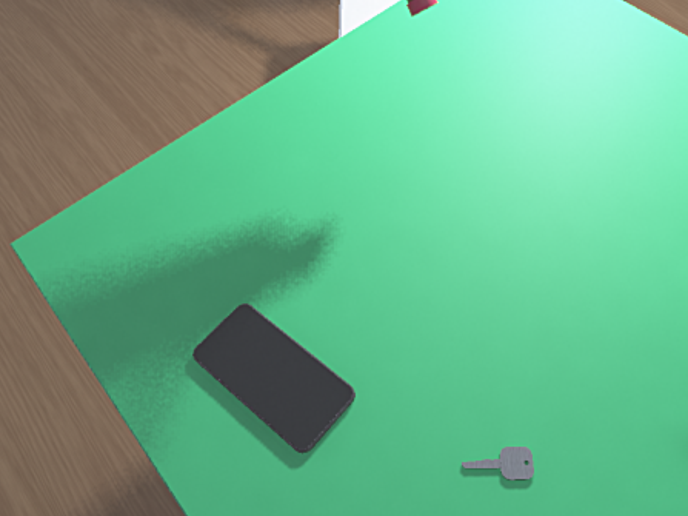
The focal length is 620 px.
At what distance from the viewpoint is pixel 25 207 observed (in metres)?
1.729

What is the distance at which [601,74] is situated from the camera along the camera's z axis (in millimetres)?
755

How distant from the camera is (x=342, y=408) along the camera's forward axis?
1.873ft

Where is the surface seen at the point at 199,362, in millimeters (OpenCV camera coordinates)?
(-140, 102, 616)

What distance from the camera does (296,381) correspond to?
59.1 cm

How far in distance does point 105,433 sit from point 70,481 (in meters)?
0.110

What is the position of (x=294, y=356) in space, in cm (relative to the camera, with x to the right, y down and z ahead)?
(-4.7, 9.5, 60.5)

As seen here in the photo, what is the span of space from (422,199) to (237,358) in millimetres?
263

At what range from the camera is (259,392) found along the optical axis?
23.26 inches

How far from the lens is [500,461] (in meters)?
0.530

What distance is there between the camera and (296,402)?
1.903 feet

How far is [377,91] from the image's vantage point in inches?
31.03
